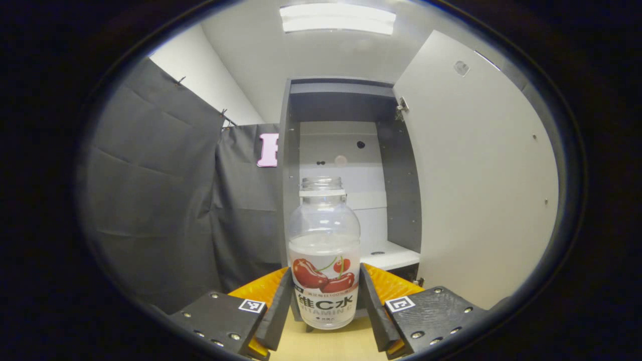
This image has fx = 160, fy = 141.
I'd like to know the distance between the surface at x=247, y=133 and the surface at x=375, y=290. Tell me briefly. About 1551 millimeters, straight-line.
I'd like to know the distance between the surface at x=245, y=80 and the surface at x=405, y=121. Tell me briefly. About 3096 millimeters, straight-line.
I'd like to know the distance between the surface at x=196, y=174 and the surface at x=341, y=240. Tell me briefly. About 1223 millimeters, straight-line.
Tell me the distance from the viewpoint to the surface at x=375, y=290. Tell me briefly. Roughly 88 millimeters.
Please report the distance between the lens and the surface at x=405, y=121. Answer in a sentence. I'd estimate 436 millimeters.
Please tell me the depth of the surface at x=196, y=174 as seen from the camera. Tell me briefly. Maybe 912 millimeters.
What's the z-distance of the surface at x=341, y=240 from the camera? Tell me briefly. About 114 millimeters from the camera.
Please identify which of the surface at x=245, y=80 and the surface at x=230, y=225 is nearest the camera. Answer in a sentence. The surface at x=230, y=225 is closer.
